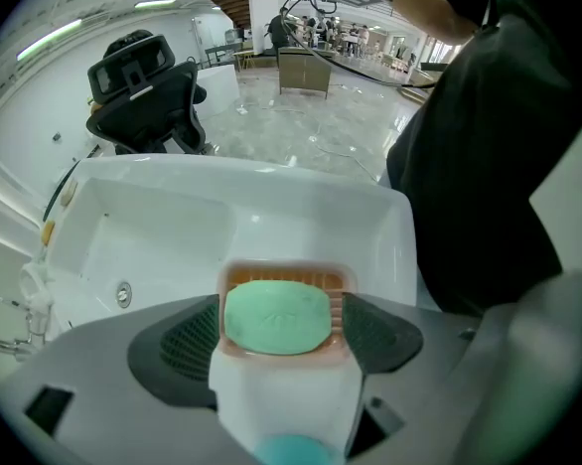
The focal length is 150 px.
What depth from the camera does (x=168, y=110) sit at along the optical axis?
0.458 meters

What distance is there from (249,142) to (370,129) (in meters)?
1.584

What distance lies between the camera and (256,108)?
1.794 m

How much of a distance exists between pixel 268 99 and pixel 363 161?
6.265 feet

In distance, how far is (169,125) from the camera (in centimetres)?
53.0

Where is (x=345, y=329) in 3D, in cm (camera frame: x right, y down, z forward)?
(3.4, 6.1, 8.3)

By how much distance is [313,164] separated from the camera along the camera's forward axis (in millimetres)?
1345

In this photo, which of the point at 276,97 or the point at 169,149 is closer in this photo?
the point at 169,149

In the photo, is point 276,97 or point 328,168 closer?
point 328,168

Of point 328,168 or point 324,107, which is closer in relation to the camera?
point 328,168

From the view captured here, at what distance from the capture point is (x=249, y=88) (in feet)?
6.936

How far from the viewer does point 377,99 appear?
6.688 feet

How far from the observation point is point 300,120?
1653 mm

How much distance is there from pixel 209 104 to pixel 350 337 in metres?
2.610

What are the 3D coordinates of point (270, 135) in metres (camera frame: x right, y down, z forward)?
(-0.232, -1.132, 1.535)

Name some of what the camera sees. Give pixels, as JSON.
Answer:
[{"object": "pinkish-orange soap dish", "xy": [338, 286]}]

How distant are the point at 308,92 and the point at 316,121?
43.35 inches

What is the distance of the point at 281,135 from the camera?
1.530 meters
